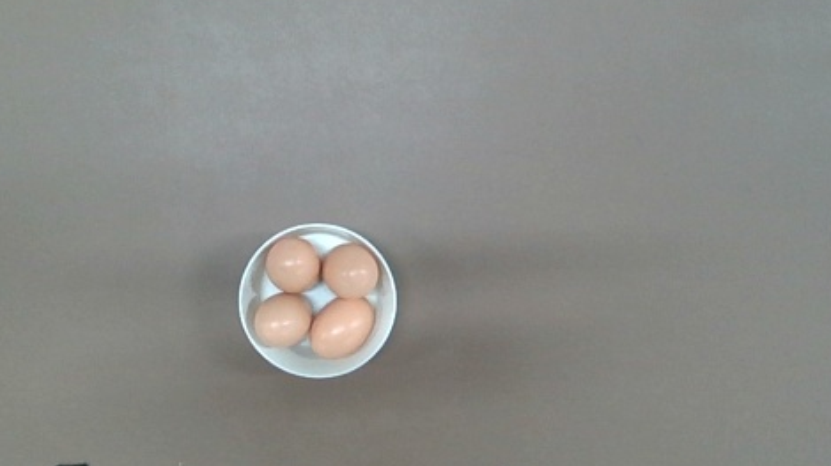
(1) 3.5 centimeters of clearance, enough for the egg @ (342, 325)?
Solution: no
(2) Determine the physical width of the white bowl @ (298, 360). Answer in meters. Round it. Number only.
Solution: 0.12
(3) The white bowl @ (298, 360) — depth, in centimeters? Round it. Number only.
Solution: 54
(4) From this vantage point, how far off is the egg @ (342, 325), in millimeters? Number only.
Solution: 516
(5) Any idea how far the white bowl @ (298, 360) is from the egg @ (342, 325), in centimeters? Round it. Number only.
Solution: 5
